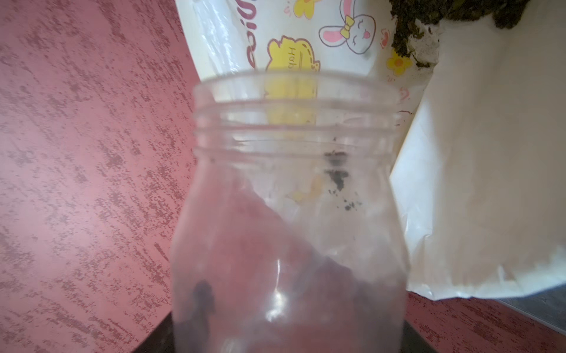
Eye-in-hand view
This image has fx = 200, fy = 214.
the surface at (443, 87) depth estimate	5.5 inches
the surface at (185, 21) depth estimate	6.7 inches
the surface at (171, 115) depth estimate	15.2 inches
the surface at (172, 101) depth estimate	15.1 inches
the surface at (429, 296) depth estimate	4.2 inches
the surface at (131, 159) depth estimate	14.2 inches
